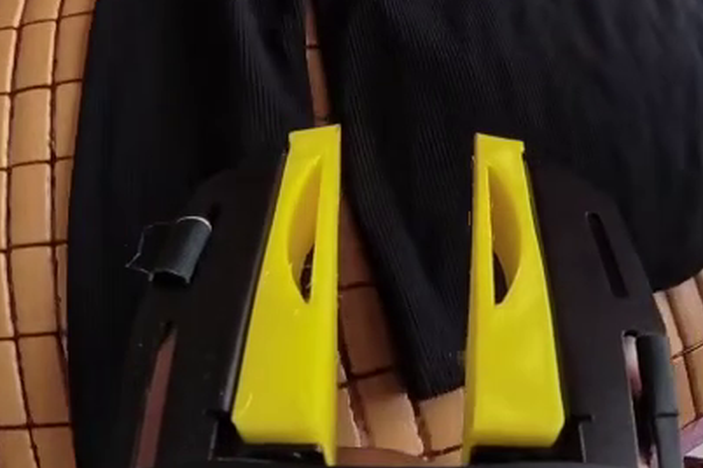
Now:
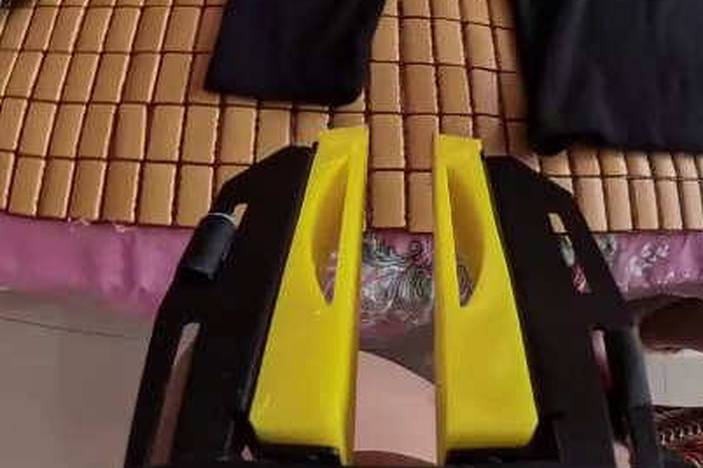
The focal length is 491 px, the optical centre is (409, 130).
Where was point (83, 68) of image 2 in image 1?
out of view
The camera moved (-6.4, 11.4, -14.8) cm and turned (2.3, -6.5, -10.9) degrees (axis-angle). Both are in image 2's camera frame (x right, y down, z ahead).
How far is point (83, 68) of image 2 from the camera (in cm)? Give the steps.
Match in image 1: out of view, so can't triangulate
Depth ≈ 29.7 cm
